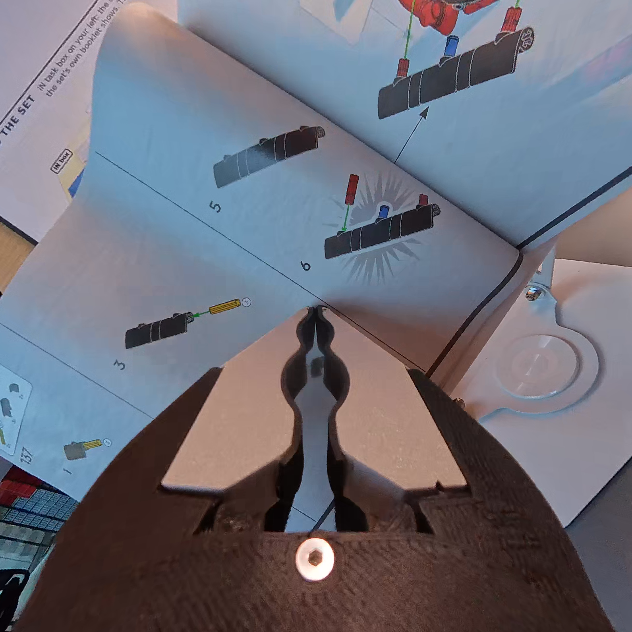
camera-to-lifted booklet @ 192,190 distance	14.7 cm
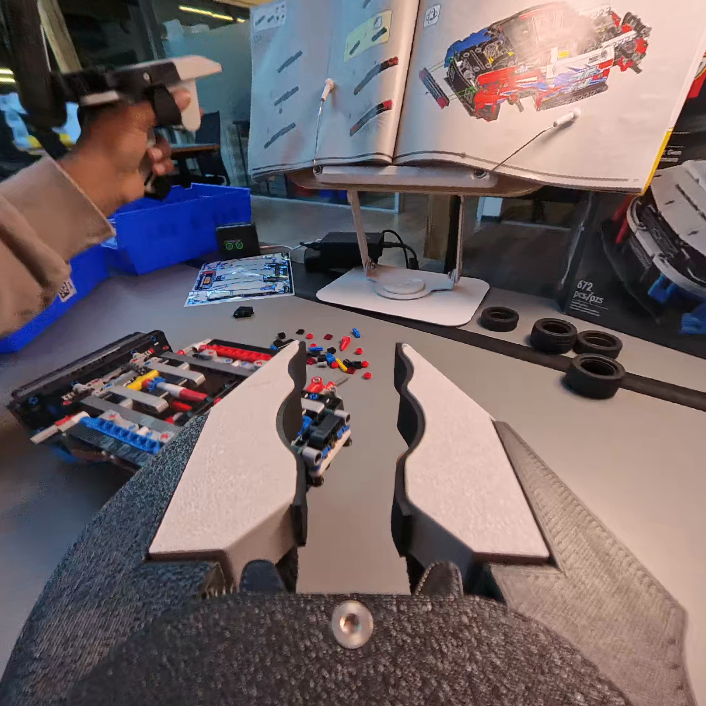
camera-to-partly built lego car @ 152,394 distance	24.1 cm
